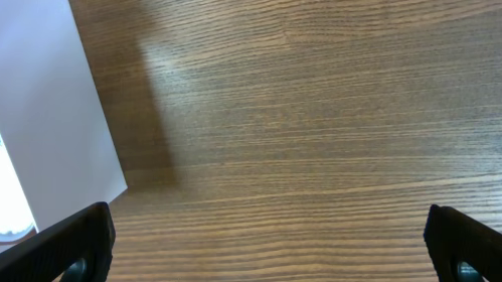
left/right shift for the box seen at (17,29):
17.8 cm left
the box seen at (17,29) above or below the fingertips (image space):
above
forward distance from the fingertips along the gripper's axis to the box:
14.7 cm
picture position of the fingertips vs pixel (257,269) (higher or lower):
higher
